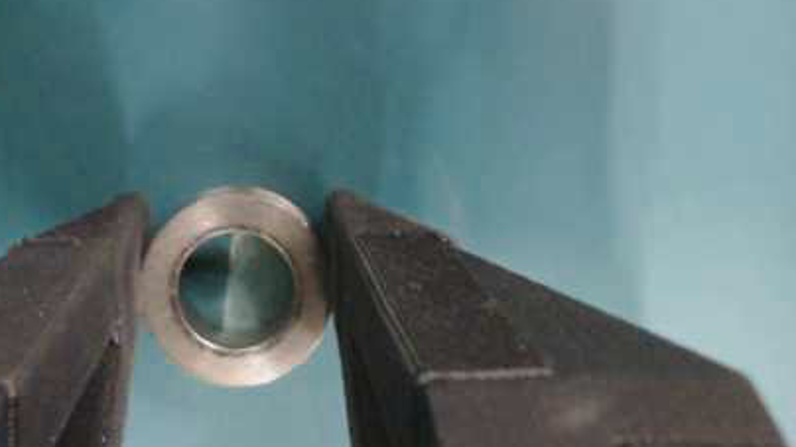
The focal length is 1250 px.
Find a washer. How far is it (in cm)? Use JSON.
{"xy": [259, 213], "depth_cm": 13.1}
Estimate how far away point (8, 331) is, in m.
0.08
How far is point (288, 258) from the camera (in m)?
0.13
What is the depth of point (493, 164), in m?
0.14
